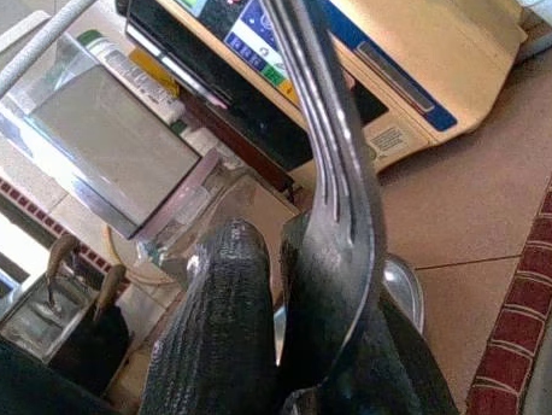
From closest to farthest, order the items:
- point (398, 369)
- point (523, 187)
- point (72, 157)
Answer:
point (398, 369) < point (523, 187) < point (72, 157)

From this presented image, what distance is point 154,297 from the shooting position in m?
0.92

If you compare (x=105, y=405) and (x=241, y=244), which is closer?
(x=241, y=244)

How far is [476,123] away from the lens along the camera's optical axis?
0.35 metres

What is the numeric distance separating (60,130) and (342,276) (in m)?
0.43

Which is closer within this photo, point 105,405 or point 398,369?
point 398,369

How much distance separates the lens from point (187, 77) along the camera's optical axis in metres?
0.52

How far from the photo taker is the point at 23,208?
33.81 inches

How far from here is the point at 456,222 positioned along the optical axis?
12.96 inches

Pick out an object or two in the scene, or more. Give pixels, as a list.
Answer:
- fork (319, 122)

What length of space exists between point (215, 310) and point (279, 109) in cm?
41.4

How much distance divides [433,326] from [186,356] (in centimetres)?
24.2

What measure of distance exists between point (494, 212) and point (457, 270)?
0.145 ft

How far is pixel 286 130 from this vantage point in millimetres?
479

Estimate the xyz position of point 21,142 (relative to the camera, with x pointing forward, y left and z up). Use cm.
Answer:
(44.6, 24.6, 6.2)

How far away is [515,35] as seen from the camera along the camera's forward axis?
0.39 meters

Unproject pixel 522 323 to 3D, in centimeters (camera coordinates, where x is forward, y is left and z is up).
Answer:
(23.5, -11.4, -5.4)

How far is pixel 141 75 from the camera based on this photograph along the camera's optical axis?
616 millimetres
